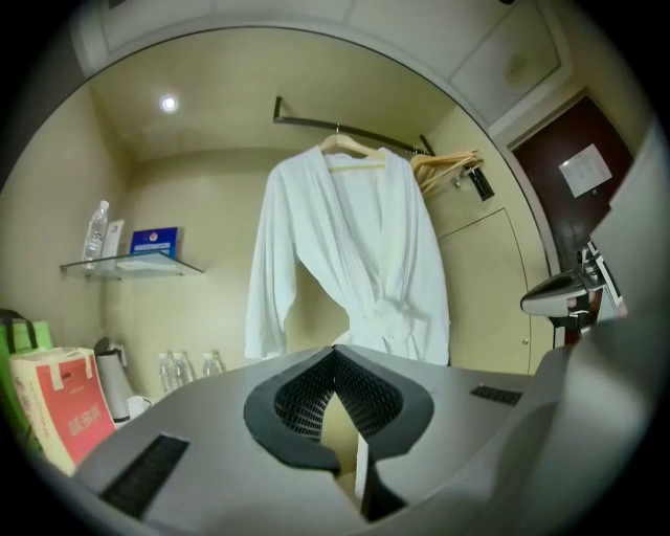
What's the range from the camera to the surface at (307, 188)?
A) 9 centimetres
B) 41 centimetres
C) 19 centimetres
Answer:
B
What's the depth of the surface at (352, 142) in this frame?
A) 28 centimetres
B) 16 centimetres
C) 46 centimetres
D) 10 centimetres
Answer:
C
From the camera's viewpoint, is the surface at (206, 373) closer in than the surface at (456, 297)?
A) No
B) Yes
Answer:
B
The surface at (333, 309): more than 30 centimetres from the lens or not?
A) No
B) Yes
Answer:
B
